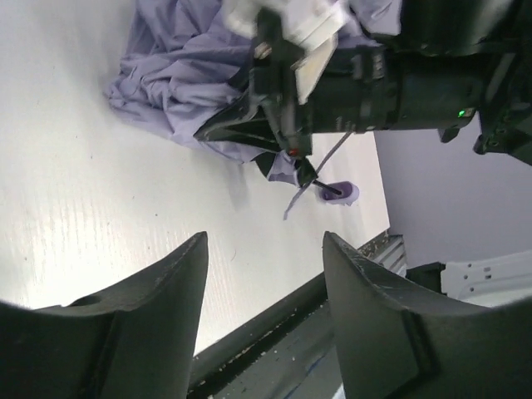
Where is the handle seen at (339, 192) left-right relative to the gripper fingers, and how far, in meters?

Right by 0.105 m.

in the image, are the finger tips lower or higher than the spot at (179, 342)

Higher.

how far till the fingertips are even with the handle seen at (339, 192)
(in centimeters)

22.2 cm.

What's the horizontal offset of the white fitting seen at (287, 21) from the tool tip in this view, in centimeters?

Right by 1.0 cm.

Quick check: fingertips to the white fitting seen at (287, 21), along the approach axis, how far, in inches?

2.7 in.

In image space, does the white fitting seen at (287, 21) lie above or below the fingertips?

Above.

